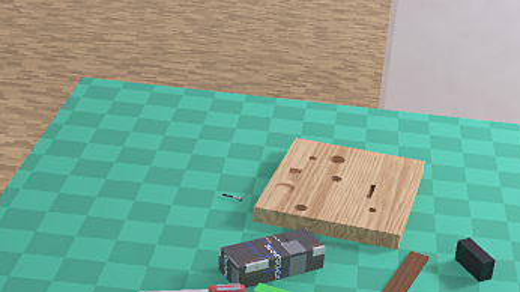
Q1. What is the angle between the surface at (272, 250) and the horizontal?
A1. 1°

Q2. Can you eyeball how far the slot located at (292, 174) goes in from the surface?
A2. 7mm

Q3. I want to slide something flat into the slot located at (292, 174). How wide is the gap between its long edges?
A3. 16mm

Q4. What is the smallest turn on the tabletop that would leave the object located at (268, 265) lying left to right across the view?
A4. 28°

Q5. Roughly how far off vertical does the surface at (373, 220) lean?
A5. 89°

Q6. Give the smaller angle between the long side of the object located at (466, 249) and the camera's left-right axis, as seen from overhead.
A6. 66°

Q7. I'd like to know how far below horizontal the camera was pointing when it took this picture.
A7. 27°

